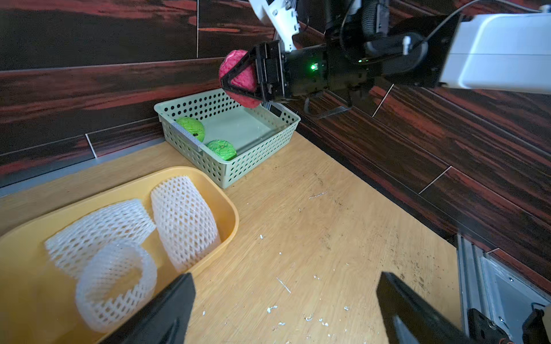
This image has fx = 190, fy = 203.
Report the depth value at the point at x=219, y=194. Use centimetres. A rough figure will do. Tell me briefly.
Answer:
The point at x=219, y=194 is at a depth of 32cm.
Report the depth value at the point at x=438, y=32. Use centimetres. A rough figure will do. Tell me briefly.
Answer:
The point at x=438, y=32 is at a depth of 18cm.
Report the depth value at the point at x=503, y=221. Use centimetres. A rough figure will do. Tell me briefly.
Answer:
The point at x=503, y=221 is at a depth of 48cm.
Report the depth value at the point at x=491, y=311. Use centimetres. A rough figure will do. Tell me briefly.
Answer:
The point at x=491, y=311 is at a depth of 40cm.
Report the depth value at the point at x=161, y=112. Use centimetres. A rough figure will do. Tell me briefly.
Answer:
The point at x=161, y=112 is at a depth of 38cm.
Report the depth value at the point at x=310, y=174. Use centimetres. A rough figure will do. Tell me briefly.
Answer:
The point at x=310, y=174 is at a depth of 53cm.
